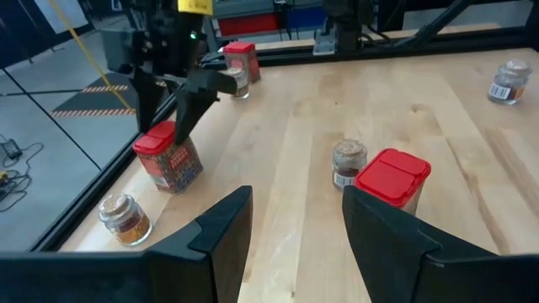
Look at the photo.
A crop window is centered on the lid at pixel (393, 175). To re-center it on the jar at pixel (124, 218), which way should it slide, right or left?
Left

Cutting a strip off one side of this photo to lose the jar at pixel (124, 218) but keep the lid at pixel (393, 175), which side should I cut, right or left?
Left

